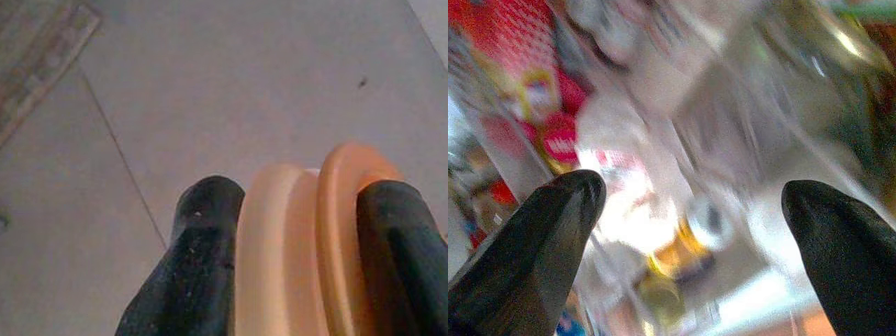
What's the distance from my viewpoint to the spot at [271, 1]? (Unit: inches) A rough figure will do. Answer: 27 inches
Please report the distance between the lens and the spot at [92, 26]. (Unit: inches) A rough figure will do. Answer: 30 inches
In three-dimensional space, how far apart are the round orange plastic container at [308, 296] and the spot at [92, 26]? (Unit: inches) A rough figure will do. Answer: 30 inches
